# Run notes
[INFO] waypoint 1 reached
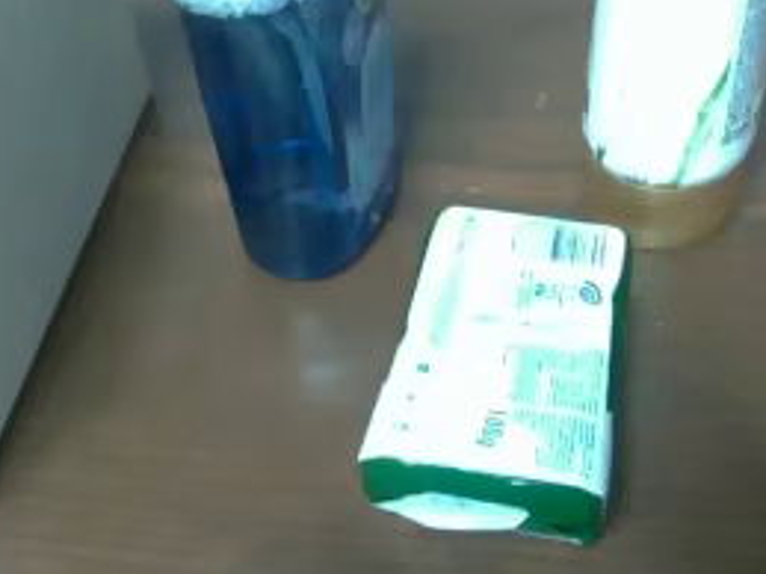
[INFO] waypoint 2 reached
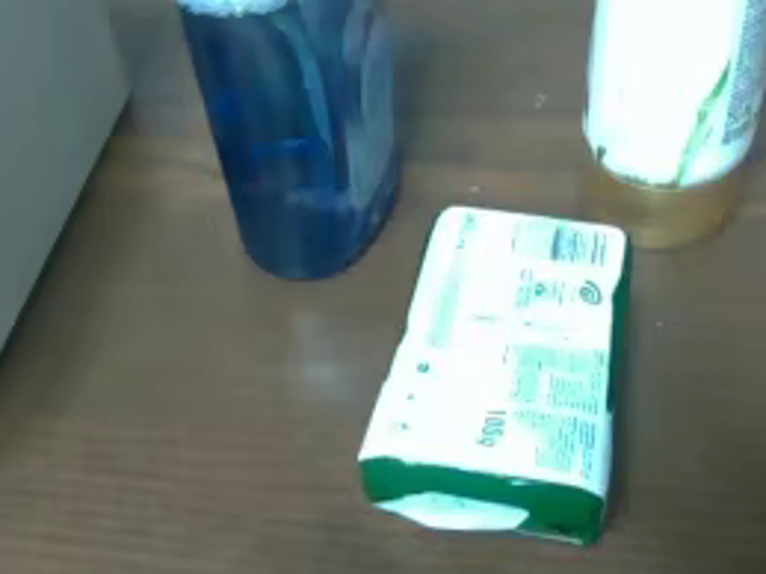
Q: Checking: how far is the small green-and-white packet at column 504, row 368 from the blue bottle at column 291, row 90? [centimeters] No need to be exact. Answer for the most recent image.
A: Somewhere around 9 cm.
